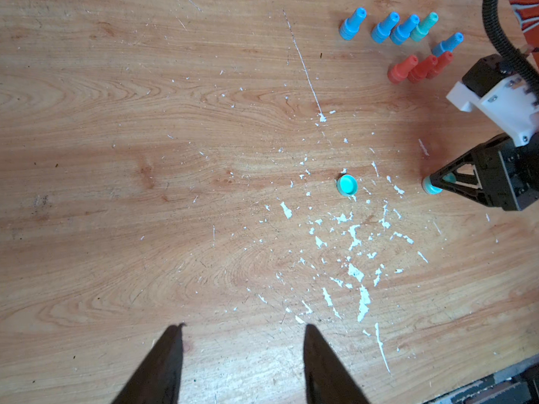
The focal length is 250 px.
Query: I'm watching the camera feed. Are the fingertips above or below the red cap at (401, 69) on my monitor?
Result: below
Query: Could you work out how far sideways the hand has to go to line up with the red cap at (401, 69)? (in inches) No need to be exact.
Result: right 10
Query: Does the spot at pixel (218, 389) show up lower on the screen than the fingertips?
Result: yes
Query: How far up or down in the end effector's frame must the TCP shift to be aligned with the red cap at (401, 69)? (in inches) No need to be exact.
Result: up 3
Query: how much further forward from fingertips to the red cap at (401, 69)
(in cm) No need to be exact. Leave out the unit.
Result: 37
